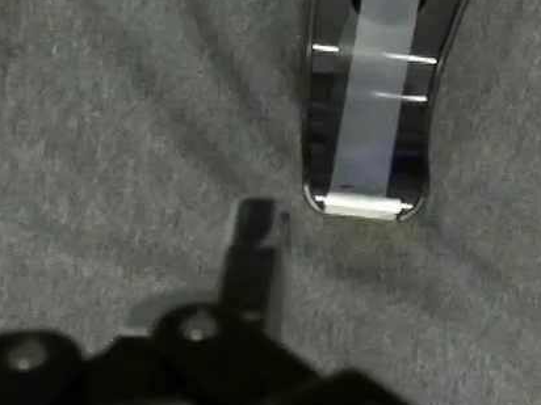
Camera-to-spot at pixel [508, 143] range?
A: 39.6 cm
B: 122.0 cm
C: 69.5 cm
A
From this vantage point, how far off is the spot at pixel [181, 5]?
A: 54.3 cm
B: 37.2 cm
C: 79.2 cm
B
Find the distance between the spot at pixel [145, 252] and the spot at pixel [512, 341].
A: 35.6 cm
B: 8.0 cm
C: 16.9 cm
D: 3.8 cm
C
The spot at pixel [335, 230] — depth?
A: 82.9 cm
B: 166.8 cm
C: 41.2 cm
C
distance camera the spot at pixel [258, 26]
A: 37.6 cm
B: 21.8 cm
A
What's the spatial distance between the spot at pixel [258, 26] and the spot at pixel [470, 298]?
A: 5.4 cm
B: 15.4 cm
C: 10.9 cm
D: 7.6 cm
B
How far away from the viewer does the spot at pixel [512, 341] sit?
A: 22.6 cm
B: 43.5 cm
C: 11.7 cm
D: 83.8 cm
B
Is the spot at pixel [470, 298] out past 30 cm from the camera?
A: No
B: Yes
B
